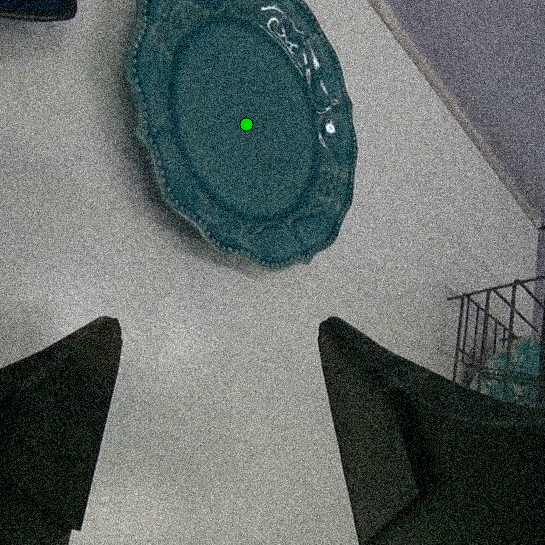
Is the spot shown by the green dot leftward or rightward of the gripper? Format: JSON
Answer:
{"estimate": "right"}
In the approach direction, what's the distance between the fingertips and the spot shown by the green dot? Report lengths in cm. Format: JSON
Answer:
{"estimate_cm": 18.8}
